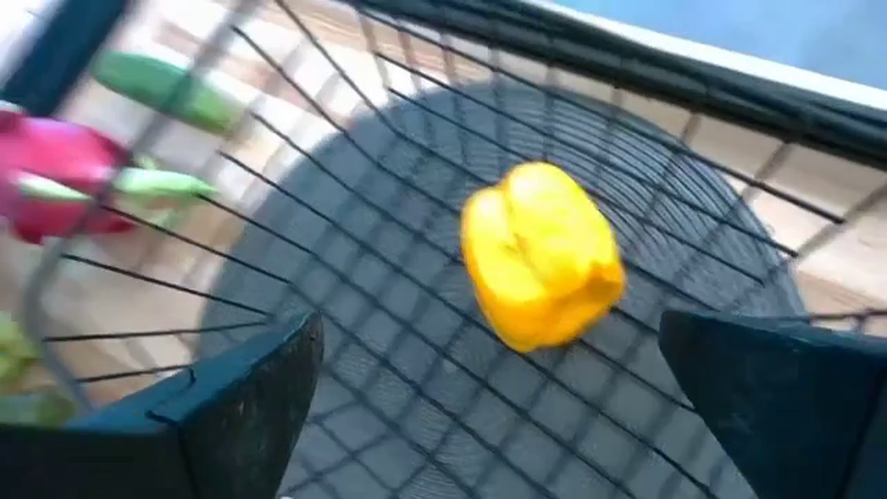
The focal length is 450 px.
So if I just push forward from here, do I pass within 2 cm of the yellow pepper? No
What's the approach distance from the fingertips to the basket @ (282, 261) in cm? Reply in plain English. Along the tool axis, the basket sits beyond the tool tip by 19.6 cm.
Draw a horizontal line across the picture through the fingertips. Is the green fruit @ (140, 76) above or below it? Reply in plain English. In the picture, the green fruit @ (140, 76) is above the fingertips.
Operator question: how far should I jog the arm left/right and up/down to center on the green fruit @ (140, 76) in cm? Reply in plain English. The sideways and vertical offset from the gripper's axis to the green fruit @ (140, 76) is 26.3 cm left and 6.1 cm up.
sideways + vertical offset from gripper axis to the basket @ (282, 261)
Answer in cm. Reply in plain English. The in-plane displacement from the gripper axis to the basket @ (282, 261) amounts to 13.0 cm left and 6.2 cm down.
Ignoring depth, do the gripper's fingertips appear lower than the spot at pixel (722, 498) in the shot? No.
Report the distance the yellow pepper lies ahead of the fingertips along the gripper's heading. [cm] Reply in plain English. The forward offset of the yellow pepper from the gripper's fingertips along the gripper's pointing direction is 8.7 cm.
